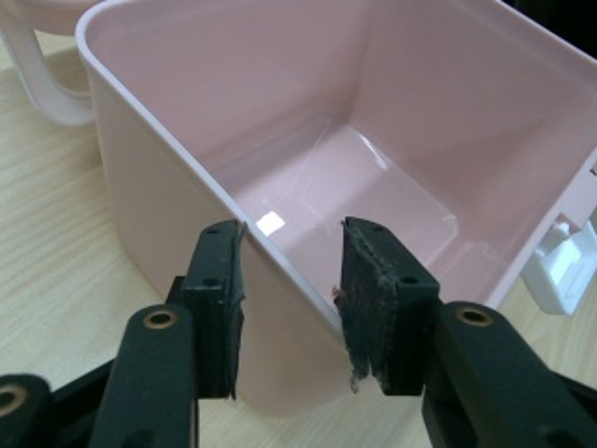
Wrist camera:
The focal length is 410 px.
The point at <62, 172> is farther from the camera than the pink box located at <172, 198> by ten centimetres.
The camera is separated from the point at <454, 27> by twenty-five centimetres.
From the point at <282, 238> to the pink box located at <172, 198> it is twelve centimetres.
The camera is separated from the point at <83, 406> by six centimetres.
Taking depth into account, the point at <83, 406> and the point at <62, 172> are twenty-two centimetres apart.
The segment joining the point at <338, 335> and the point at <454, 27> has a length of twenty-two centimetres.
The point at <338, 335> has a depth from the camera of nine centimetres.
